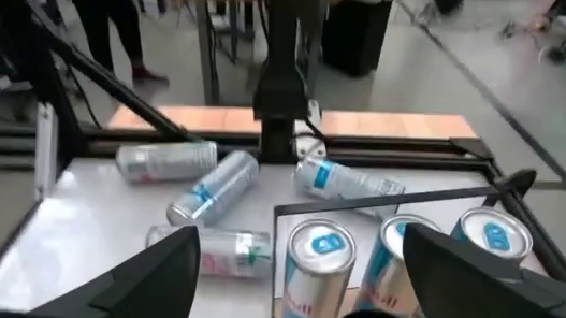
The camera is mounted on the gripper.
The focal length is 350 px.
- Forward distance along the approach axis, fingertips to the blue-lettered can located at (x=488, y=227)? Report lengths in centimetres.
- Approximately 15.5 centimetres.
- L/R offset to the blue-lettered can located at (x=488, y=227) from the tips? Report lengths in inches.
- My estimate is 6.6 inches to the right.
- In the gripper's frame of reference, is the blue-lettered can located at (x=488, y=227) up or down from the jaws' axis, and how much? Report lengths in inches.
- The gripper should go 2.9 inches down.
